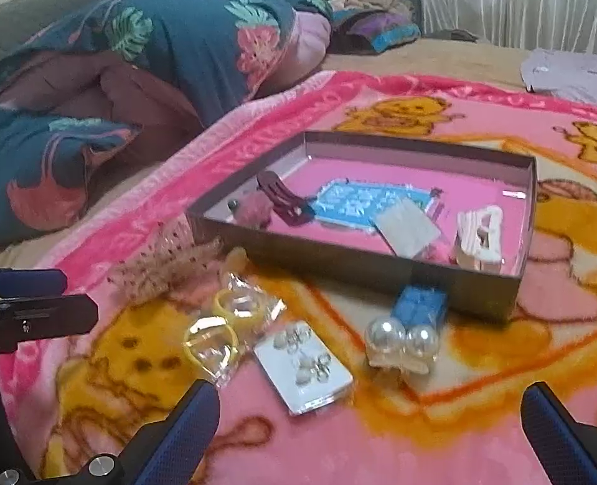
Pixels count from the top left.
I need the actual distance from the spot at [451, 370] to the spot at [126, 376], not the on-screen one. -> It's about 22.6 cm.
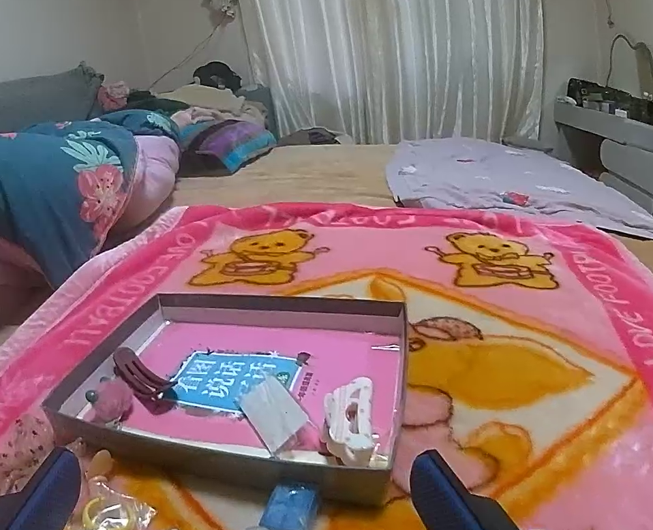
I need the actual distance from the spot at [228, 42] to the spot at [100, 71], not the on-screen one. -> It's about 90.3 cm.
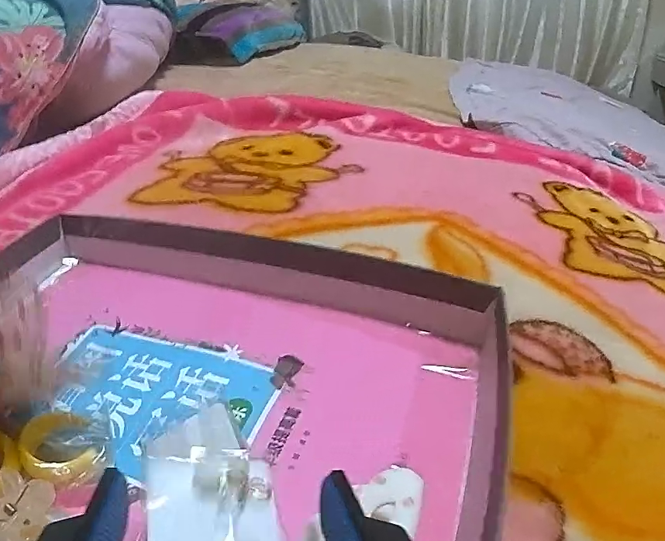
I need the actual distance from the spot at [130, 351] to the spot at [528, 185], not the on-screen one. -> It's about 43.3 cm.
